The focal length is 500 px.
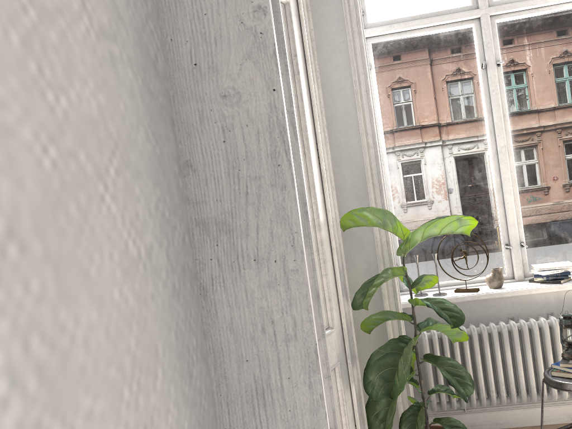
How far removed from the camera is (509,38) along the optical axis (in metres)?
3.53

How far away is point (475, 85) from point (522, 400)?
218 cm

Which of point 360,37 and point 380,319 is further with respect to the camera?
point 360,37

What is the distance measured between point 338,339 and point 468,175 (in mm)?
1812

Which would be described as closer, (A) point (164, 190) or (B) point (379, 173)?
(A) point (164, 190)

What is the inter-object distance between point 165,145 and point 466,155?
3.66m

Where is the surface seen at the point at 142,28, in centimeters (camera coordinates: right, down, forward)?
(-6, -8, 21)

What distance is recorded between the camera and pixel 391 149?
3.65 m

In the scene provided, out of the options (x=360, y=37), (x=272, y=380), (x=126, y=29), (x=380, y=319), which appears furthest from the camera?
(x=360, y=37)

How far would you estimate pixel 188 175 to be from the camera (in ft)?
0.75

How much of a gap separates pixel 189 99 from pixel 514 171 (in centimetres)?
372

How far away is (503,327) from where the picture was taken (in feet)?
10.5

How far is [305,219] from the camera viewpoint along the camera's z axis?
131 cm

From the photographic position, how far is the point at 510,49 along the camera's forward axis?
11.6ft

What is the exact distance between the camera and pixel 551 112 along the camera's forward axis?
3515mm

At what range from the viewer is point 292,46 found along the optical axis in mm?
2396

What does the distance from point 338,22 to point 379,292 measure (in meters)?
1.75

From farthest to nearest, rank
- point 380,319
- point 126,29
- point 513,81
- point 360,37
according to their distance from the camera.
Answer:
point 513,81 → point 360,37 → point 380,319 → point 126,29

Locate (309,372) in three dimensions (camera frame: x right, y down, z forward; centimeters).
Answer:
(1, 7, 23)

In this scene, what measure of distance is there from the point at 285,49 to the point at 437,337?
8.19ft

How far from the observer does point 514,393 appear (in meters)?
3.19

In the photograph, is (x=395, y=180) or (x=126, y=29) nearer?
(x=126, y=29)

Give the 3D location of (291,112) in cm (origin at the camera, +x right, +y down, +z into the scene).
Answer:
(2, -28, 131)
